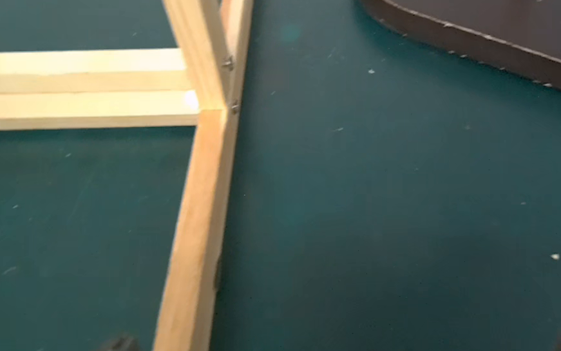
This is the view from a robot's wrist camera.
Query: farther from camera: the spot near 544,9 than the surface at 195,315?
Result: yep
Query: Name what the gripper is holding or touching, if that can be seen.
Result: Nothing can be seen in its grip
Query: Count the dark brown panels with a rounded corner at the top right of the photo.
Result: One
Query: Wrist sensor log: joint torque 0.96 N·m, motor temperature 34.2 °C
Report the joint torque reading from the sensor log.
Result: The joint torque reading is 0.96 N·m.
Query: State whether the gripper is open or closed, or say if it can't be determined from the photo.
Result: Can't be determined
